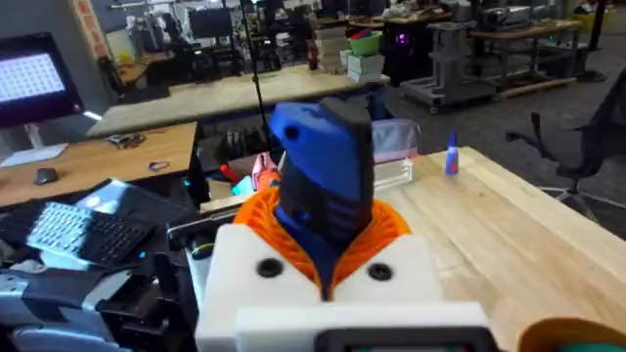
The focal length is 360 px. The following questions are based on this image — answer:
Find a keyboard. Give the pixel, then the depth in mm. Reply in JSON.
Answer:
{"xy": [72, 227], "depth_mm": 852}

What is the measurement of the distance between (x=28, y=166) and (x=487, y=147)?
3.255 meters

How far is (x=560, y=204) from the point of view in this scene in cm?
77.3

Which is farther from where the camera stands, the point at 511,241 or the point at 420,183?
the point at 420,183

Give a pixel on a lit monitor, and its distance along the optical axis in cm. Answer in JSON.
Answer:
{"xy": [35, 79], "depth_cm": 167.2}

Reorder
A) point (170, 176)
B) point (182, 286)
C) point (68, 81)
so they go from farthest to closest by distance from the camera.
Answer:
point (68, 81), point (170, 176), point (182, 286)

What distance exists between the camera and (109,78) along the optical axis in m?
3.284

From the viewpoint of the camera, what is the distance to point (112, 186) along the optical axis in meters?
1.044

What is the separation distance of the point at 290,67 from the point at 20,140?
2.013m

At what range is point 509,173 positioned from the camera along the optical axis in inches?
36.14

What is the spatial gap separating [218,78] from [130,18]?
2.181 meters

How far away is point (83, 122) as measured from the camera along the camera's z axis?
2.273m

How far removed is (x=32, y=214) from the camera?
36.49 inches

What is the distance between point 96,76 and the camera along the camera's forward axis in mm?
3040

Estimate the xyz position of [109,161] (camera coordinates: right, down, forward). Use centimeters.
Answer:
(-95.1, -4.1, 163.4)

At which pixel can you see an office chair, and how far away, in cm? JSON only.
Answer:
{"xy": [587, 155], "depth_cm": 161.4}

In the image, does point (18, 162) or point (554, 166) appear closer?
point (18, 162)

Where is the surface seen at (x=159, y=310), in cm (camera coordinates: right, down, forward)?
(-14.9, 13.2, 33.8)

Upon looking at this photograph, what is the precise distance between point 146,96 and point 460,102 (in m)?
3.369

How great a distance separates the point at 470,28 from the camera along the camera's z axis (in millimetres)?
4457
